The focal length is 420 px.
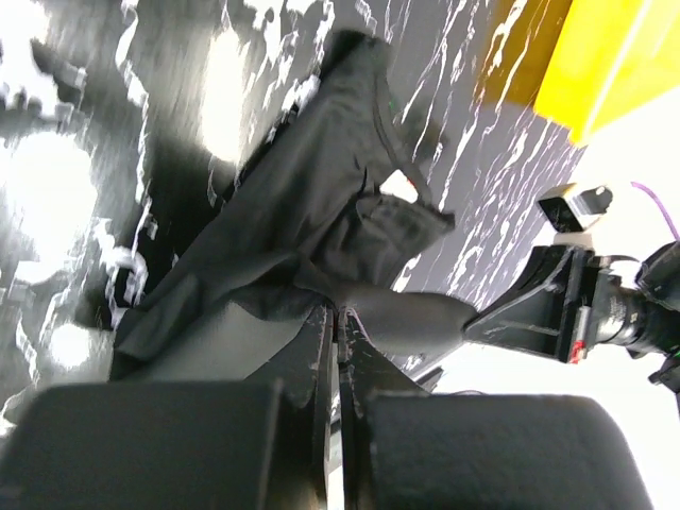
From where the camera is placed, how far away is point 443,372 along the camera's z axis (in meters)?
0.751

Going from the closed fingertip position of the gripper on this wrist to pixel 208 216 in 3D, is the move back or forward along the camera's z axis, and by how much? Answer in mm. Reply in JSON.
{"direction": "forward", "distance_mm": 73}

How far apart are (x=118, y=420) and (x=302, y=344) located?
7.0 centimetres

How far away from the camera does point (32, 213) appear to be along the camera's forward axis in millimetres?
162

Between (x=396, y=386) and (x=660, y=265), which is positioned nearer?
(x=396, y=386)

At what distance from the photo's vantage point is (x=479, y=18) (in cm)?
28.6

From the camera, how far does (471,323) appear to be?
34.8 cm

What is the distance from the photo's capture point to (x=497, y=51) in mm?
323

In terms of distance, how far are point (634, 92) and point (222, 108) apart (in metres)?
0.519

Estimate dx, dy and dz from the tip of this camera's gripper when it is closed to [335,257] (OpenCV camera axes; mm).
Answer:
(-3, -20, 164)

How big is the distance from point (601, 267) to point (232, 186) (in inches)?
11.69

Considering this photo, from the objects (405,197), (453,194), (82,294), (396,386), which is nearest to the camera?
(396,386)

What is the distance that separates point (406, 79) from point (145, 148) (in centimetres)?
17.1

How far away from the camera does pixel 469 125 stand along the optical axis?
0.355 metres

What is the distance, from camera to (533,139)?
471mm

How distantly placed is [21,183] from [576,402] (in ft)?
0.620

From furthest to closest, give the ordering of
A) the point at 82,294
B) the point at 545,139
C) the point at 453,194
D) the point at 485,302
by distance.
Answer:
the point at 485,302 → the point at 545,139 → the point at 453,194 → the point at 82,294

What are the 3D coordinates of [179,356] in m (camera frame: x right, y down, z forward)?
(-0.086, 0.052, 0.219)

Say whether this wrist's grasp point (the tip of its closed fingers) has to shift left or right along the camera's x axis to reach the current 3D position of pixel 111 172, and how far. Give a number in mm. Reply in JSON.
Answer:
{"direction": "left", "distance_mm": 96}

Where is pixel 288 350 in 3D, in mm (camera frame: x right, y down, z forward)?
(-13, 22, 98)

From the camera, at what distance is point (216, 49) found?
0.579 ft

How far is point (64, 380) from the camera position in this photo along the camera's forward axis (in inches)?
8.48

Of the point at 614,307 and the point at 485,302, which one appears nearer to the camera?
the point at 614,307

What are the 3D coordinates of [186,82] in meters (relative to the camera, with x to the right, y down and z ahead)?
(-0.066, -0.075, 0.176)

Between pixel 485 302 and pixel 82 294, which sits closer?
pixel 82 294

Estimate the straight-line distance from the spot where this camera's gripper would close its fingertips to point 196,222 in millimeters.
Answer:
109

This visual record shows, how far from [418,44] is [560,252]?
0.705 ft
